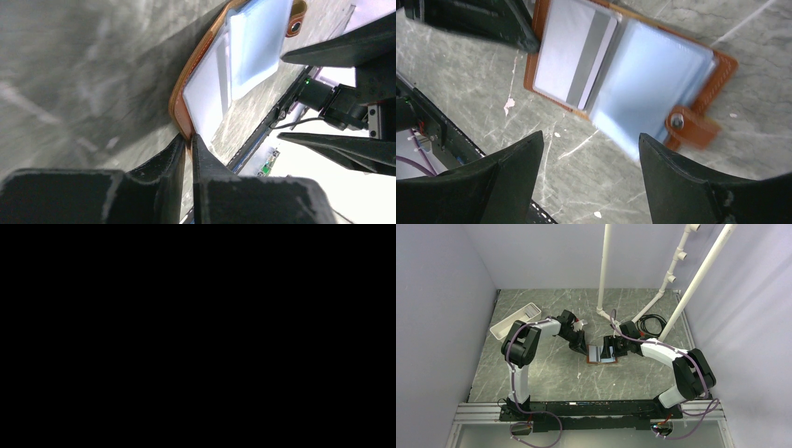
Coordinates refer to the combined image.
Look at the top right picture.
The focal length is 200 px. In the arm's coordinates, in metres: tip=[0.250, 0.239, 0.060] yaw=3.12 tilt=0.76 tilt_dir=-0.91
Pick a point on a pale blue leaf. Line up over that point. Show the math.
Pale blue leaf: at (652, 79)
Where the gripper would land: (609, 123)
Gap right in the image ≈ 0.034 m
Gap up in the image ≈ 0.040 m
Image right, in the arm's axes = (cos(yaw), sin(yaw)) = (cos(3.12), sin(3.12)) = (-1.000, 0.022)
Image up, in the arm's axes = (-sin(yaw), cos(yaw)) = (-0.022, -1.000)
Move = gap right × image right + gap up × image up = 0.034 × (-1.000, 0.022) + 0.040 × (-0.022, -1.000) = (-0.035, -0.039) m
Goal = tip + move = (0.250, 0.239) + (-0.035, -0.039) = (0.215, 0.200) m
Length of the move = √((-0.035)² + (-0.039)²) = 0.052 m
Already lined up (within 0.02 m)? 0.052 ≥ 0.02, so no
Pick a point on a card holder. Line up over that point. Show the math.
Card holder: at (724, 66)
Where the gripper would land: (609, 123)
Gap right in the image ≈ 0.077 m
Gap up in the image ≈ 0.051 m
Image right, in the arm's axes = (cos(yaw), sin(yaw)) = (cos(3.12), sin(3.12)) = (-1.000, 0.022)
Image up, in the arm's axes = (-sin(yaw), cos(yaw)) = (-0.022, -1.000)
Move = gap right × image right + gap up × image up = 0.077 × (-1.000, 0.022) + 0.051 × (-0.022, -1.000) = (-0.078, -0.049) m
Goal = tip + move = (0.250, 0.239) + (-0.078, -0.049) = (0.172, 0.190) m
Length of the move = √((-0.078)² + (-0.049)²) = 0.092 m
Already lined up (within 0.02 m)? 0.092 ≥ 0.02, so no
